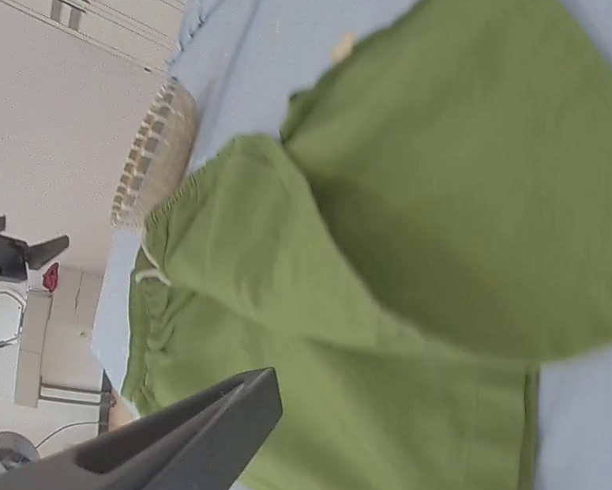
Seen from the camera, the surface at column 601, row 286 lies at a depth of 120 millimeters.
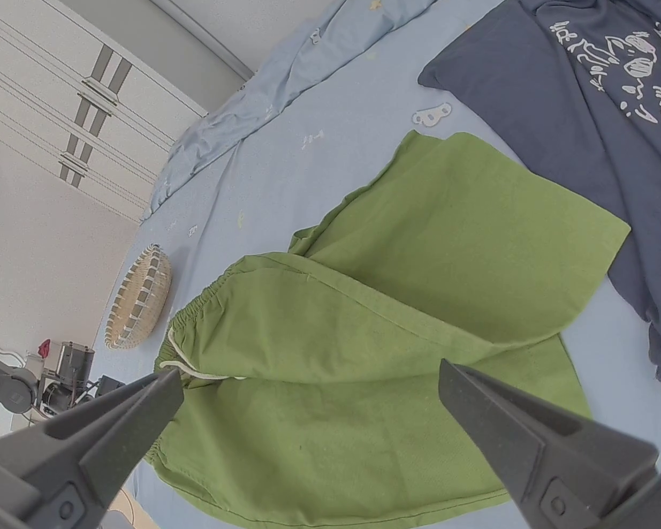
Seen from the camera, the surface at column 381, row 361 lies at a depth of 197 millimeters.
